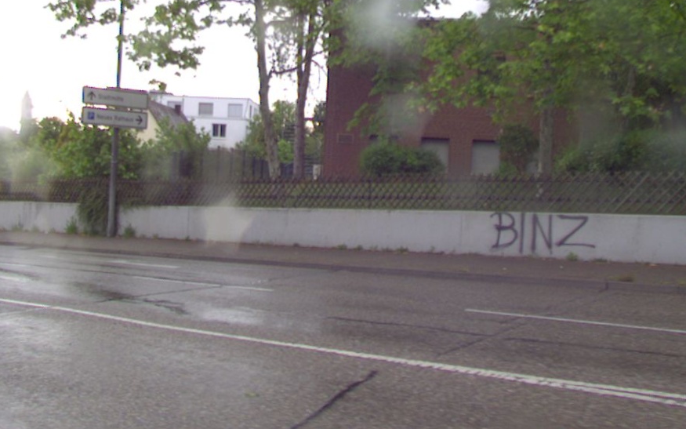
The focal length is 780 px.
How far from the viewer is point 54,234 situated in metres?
23.4

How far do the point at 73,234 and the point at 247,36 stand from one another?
818cm

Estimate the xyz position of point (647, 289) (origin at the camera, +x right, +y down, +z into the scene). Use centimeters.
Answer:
(446, 105, 1187)

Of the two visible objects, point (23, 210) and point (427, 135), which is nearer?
point (23, 210)

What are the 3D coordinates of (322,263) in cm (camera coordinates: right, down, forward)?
(-41, 91, 1499)

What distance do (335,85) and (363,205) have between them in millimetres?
16257

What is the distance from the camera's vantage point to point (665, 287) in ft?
38.6

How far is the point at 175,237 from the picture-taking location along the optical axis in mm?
20579

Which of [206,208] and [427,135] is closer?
[206,208]

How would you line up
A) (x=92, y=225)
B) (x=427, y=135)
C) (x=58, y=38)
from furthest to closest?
1. (x=427, y=135)
2. (x=92, y=225)
3. (x=58, y=38)

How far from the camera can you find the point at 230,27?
813 inches

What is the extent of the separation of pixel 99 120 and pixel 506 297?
13.9m

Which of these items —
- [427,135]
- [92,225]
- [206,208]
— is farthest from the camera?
[427,135]

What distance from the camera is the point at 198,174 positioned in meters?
23.7

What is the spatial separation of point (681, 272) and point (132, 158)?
15940mm

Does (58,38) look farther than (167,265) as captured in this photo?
Yes

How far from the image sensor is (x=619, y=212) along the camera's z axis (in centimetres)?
1476

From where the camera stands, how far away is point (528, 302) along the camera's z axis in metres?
10.4

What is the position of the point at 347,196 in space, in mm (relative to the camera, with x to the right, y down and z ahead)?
(101, -487, 20810)

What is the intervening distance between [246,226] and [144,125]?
5.19m

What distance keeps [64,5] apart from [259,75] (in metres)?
5.31

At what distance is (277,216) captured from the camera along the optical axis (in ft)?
61.3

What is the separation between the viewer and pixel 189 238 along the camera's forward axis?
20.3 m
